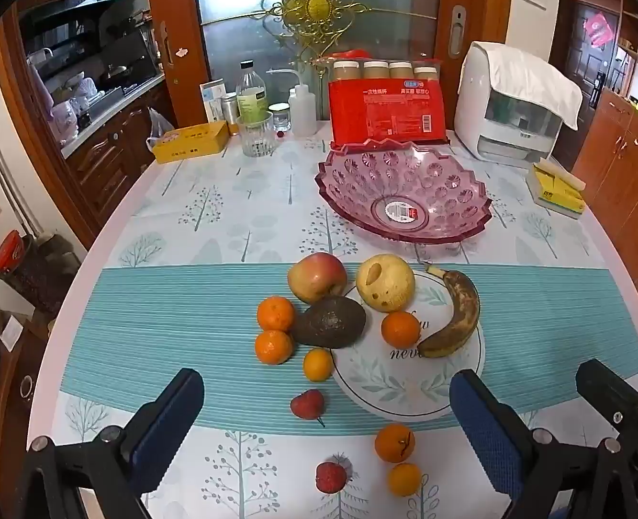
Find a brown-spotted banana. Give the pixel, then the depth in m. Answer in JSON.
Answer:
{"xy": [458, 317], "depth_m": 0.320}

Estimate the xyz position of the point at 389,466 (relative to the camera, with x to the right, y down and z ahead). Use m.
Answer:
(0.072, 0.206, 0.237)

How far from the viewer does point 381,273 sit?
32.5 cm

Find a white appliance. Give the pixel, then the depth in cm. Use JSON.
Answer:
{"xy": [510, 107], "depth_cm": 49.6}

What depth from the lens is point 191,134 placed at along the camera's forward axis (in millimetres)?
642

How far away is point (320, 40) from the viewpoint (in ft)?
1.976

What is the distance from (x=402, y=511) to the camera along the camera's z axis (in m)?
0.202

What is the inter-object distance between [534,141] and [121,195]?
185.1cm

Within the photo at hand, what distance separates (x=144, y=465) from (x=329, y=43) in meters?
0.830

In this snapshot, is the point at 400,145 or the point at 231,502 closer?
the point at 231,502

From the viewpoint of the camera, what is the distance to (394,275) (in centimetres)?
31.8

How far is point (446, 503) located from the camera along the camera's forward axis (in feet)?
0.660

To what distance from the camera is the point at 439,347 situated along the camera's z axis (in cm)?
30.1

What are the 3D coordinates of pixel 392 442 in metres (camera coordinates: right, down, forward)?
(0.068, 0.168, 0.228)

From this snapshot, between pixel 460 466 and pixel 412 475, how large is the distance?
2.67 inches

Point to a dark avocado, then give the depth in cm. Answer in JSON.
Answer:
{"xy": [328, 322], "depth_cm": 30.5}

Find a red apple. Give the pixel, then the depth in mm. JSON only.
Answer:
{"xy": [316, 276], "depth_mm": 332}

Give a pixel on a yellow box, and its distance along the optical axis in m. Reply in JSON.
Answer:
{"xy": [189, 141], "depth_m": 0.625}

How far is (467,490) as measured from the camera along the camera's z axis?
0.678 feet

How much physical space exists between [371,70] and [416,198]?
0.312 m

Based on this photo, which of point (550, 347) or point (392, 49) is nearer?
point (550, 347)

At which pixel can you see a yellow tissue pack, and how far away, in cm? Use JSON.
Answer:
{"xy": [556, 188], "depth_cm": 47.3}

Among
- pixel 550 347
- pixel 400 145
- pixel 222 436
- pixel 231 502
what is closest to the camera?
pixel 231 502
